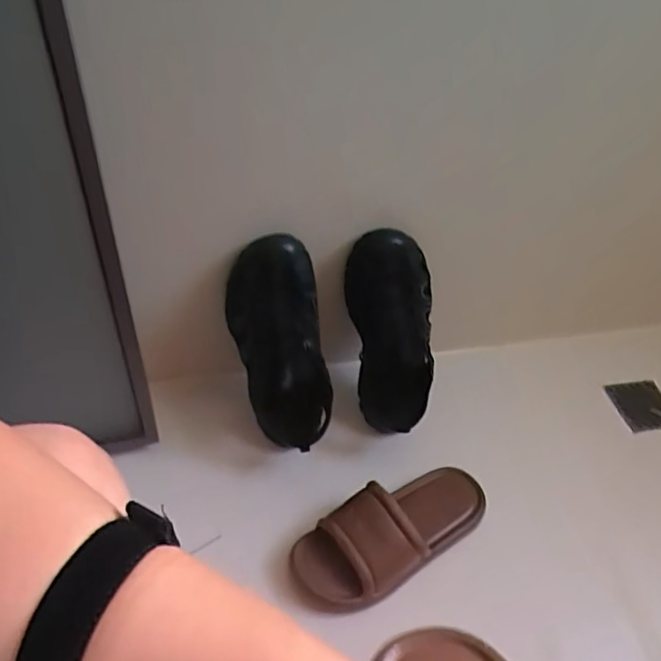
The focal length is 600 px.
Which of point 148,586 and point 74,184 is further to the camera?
point 74,184

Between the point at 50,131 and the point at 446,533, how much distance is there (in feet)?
2.191

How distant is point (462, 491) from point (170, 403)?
49.3cm

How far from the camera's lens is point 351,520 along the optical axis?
72.6cm

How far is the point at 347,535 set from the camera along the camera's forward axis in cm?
72.6

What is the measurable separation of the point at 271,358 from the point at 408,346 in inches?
7.51

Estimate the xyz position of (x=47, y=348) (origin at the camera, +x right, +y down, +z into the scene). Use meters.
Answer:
(-0.444, 0.028, 0.940)

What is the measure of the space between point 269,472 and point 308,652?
68.1 centimetres

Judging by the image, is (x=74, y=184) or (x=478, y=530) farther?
(x=478, y=530)

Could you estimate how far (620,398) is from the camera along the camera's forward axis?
984 mm

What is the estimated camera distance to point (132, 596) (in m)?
0.192

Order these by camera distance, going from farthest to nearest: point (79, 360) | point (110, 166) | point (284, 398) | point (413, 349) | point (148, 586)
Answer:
1. point (79, 360)
2. point (413, 349)
3. point (284, 398)
4. point (110, 166)
5. point (148, 586)

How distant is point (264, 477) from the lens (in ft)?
2.795

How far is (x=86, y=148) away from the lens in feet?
2.100

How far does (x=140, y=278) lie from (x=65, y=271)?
0.335ft

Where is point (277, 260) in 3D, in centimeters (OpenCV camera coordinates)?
(-6.3, -8.4, 71.8)

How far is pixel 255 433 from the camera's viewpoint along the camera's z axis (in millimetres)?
1001

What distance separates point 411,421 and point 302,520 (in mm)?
201

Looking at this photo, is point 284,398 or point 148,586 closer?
point 148,586

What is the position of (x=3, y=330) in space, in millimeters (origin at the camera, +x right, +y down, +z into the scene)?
(-508, -1, 932)

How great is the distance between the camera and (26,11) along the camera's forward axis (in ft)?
1.820

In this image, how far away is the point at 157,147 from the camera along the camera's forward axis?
0.566m

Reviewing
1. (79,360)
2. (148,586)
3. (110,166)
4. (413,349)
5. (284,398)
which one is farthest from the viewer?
(79,360)
